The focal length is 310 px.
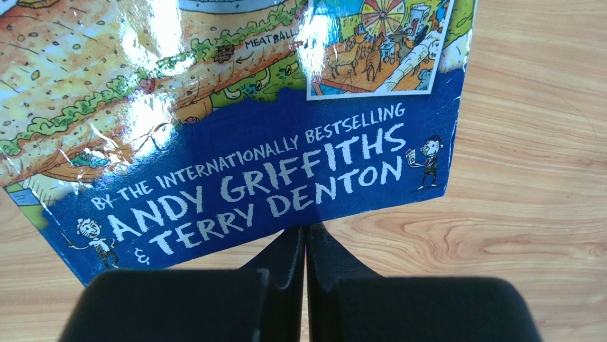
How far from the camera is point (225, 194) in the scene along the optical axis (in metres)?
0.104

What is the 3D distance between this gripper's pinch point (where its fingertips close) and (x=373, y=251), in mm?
92

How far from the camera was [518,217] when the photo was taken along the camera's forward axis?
23.6 centimetres

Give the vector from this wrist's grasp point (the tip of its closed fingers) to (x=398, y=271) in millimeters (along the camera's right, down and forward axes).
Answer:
(70, 56, 85)

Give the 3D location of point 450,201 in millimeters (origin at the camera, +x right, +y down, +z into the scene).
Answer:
(99, 19, 212)

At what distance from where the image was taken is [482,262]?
25.2 cm

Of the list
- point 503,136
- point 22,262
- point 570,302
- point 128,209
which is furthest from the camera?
point 570,302

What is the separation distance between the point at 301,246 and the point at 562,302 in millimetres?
358

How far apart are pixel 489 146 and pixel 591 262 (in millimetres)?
205

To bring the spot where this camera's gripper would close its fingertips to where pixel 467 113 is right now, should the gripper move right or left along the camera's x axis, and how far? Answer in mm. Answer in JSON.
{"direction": "right", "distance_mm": 96}

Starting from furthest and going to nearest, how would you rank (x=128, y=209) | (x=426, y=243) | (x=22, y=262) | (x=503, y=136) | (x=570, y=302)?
(x=570, y=302), (x=426, y=243), (x=503, y=136), (x=22, y=262), (x=128, y=209)

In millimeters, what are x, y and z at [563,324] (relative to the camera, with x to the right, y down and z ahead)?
(283, 166, 337)

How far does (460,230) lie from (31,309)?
0.284 meters

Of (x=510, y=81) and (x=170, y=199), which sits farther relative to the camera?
(x=510, y=81)

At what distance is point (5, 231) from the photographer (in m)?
0.155

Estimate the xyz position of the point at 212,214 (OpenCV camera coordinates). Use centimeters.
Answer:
(-3.3, 1.4, 10.6)

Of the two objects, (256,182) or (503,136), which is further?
(503,136)

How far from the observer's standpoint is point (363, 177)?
4.39 inches

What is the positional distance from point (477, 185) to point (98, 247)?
21.6cm

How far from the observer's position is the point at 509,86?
0.179 m

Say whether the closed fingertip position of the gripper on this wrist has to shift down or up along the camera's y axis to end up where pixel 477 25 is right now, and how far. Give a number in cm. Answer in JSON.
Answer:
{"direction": "up", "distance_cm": 9.6}

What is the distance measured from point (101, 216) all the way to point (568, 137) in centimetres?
27.3

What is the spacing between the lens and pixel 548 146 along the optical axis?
0.682 feet

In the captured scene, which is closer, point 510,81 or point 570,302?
point 510,81

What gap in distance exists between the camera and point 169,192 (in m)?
0.101

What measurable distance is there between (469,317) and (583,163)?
0.881ft

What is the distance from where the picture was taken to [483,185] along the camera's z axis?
21.1 cm
